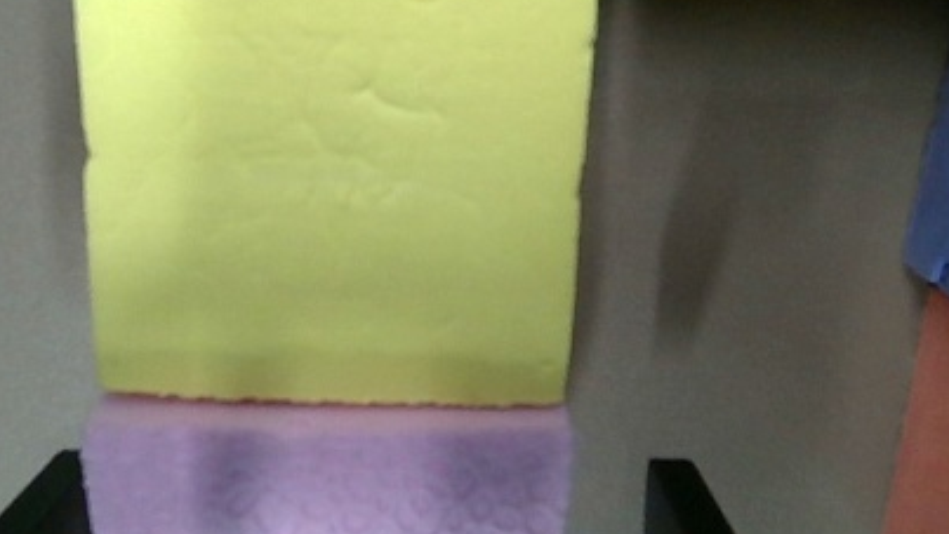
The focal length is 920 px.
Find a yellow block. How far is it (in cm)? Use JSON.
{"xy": [337, 69], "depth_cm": 10.2}
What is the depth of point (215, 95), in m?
0.103
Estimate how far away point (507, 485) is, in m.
0.109
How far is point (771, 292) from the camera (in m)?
0.170
